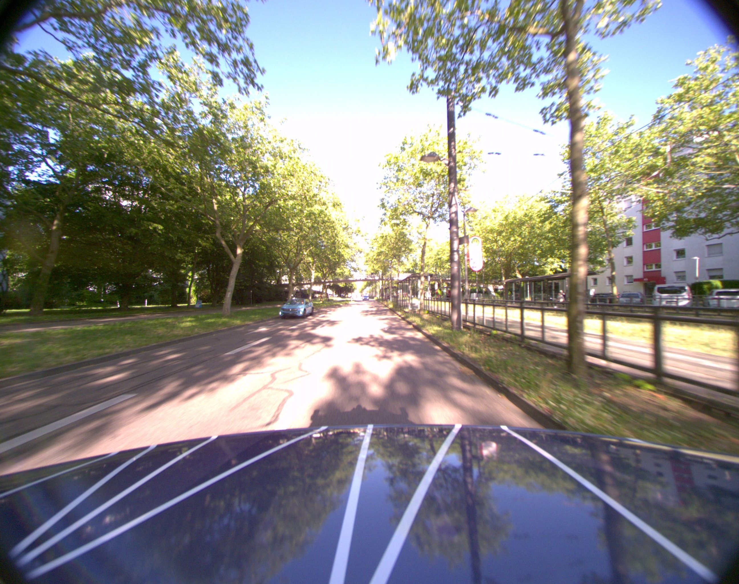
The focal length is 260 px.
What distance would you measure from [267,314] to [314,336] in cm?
1180

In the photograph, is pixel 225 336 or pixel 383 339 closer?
pixel 383 339

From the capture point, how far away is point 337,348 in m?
8.33

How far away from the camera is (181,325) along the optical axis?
1297cm

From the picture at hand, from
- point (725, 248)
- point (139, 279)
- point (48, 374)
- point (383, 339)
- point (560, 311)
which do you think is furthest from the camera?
point (725, 248)

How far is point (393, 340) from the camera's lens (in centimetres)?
943

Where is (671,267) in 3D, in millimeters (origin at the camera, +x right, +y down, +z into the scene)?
(37998, -3507, 32787)

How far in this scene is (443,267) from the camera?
189ft

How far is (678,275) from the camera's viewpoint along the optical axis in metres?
32.3

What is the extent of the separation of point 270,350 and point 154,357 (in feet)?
11.1

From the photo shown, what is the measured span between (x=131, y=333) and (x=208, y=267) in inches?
895

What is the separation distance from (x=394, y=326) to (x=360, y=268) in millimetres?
36405

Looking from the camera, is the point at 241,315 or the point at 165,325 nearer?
the point at 165,325

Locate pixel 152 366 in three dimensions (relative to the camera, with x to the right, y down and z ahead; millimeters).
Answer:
(-5740, 1875, 6802)

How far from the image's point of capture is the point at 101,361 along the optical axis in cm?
703

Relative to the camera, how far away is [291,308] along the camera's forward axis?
61.6ft

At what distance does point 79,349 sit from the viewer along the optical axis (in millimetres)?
7872

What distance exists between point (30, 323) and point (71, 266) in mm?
8061

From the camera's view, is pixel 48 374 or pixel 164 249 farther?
pixel 164 249

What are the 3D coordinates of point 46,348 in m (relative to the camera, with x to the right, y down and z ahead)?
(-9.46, 1.54, 7.55)

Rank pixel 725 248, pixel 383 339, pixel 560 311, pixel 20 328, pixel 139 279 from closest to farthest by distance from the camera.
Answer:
pixel 560 311 → pixel 383 339 → pixel 20 328 → pixel 139 279 → pixel 725 248

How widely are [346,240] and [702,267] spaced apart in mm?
41011

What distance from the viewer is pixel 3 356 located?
6.68 metres
